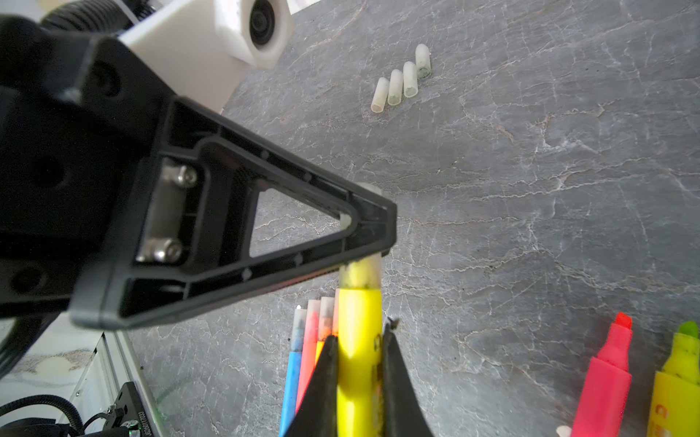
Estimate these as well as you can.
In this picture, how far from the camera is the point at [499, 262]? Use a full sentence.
In this image, the depth of the point at [499, 262] is roughly 177 mm.
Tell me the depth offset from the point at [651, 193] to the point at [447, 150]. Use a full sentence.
The distance from the camera to the point at [447, 150] exceeds that to the point at [651, 193] by 83 mm.
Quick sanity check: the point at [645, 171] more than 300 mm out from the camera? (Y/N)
N
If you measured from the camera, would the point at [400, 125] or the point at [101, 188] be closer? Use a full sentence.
Of the point at [400, 125] and the point at [101, 188], nearest the camera position is the point at [101, 188].
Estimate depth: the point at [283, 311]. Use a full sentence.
Seen from the camera, the point at [283, 311] lies at a depth of 272 mm.
